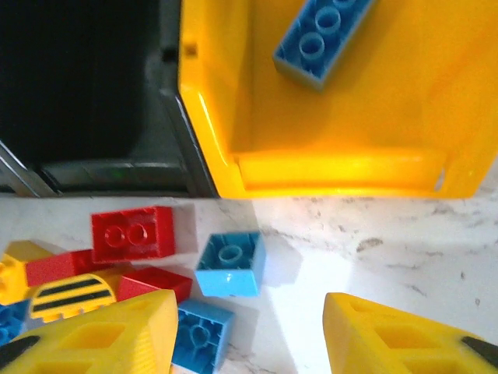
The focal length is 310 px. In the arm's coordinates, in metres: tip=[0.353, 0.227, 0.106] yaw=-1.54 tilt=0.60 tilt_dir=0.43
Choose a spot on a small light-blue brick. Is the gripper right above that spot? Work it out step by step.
Small light-blue brick: at (230, 263)
Going straight down, the gripper lands at: (292, 268)
Gap right in the image ≈ -0.029 m
Gap up in the image ≈ 0.005 m
Image right, in the arm's axes = (cos(yaw), sin(yaw)) = (cos(-1.54), sin(-1.54)) = (0.031, -1.000)
Image up, in the arm's axes = (-sin(yaw), cos(yaw)) = (1.000, 0.031)
Move = gap right · image right + gap up · image up = -0.029 · (0.031, -1.000) + 0.005 · (1.000, 0.031) = (0.004, 0.029) m
New position = tip + move = (0.353, 0.227) + (0.004, 0.029) = (0.357, 0.256) m
Length of the move = √(0.004² + 0.029²) = 0.029 m
Lined up (within 0.02 m)? 0.029 ≥ 0.02, so no
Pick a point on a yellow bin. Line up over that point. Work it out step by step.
Yellow bin: at (334, 167)
Going straight down, the gripper lands at: (292, 268)
Gap right in the image ≈ 0.026 m
Gap up in the image ≈ 0.051 m
Image right, in the arm's axes = (cos(yaw), sin(yaw)) = (cos(-1.54), sin(-1.54)) = (0.031, -1.000)
Image up, in the arm's axes = (-sin(yaw), cos(yaw)) = (1.000, 0.031)
Move = gap right · image right + gap up · image up = 0.026 · (0.031, -1.000) + 0.051 · (1.000, 0.031) = (0.052, -0.024) m
New position = tip + move = (0.353, 0.227) + (0.052, -0.024) = (0.405, 0.203) m
Length of the move = √(0.052² + (-0.024)²) = 0.057 m
Already lined up (within 0.02 m)? 0.057 ≥ 0.02, so no
